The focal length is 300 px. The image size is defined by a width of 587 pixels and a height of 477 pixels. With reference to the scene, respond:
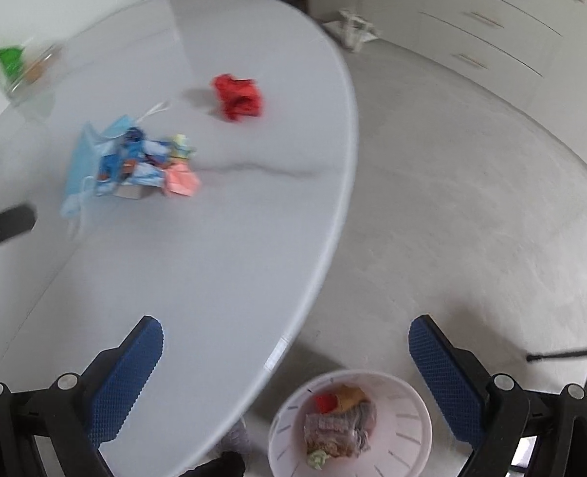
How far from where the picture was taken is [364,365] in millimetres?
890

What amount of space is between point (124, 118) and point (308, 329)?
0.824 m

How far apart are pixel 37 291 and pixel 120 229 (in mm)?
141

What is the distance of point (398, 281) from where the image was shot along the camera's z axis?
1.000 m

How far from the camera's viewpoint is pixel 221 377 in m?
0.219

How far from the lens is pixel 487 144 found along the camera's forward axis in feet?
4.068

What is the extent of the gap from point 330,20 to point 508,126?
137.2 centimetres

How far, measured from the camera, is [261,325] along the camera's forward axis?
0.236 meters

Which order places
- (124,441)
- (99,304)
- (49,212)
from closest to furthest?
(124,441) < (99,304) < (49,212)

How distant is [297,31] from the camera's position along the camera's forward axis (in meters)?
0.427

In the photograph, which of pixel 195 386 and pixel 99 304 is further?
pixel 99 304

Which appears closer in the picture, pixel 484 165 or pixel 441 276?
pixel 441 276

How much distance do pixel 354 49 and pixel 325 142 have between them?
169.0cm

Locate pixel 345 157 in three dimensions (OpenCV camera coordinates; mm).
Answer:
(54, -83, 301)

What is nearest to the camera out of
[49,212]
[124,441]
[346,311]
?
[124,441]

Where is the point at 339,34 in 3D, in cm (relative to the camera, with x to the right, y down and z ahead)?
(31.0, -130.9, 160.3)

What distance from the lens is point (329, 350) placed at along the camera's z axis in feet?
3.011

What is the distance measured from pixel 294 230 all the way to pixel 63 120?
0.469m

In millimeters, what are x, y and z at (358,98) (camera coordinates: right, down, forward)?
(335, -713, 1392)

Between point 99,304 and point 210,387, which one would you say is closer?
point 210,387

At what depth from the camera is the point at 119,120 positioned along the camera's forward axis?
303 mm

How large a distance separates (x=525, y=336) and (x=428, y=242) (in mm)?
574

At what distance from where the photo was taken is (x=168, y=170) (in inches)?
10.88
